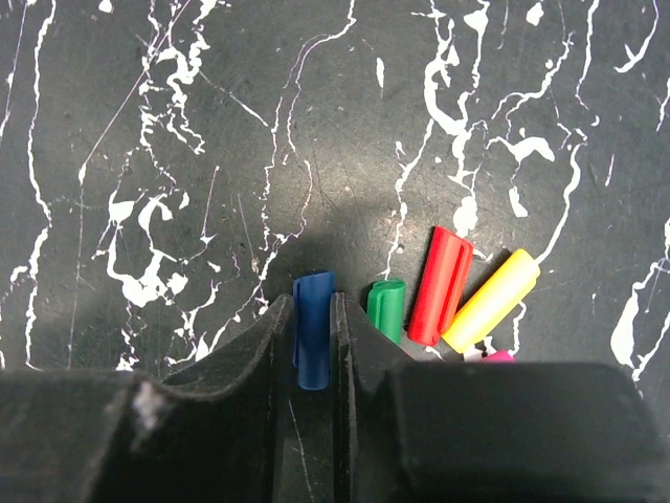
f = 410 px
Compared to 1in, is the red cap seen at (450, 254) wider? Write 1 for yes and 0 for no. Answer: 0
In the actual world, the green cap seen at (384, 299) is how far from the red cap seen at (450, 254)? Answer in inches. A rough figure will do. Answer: 1
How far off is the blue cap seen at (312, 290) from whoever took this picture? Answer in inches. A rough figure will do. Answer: 6
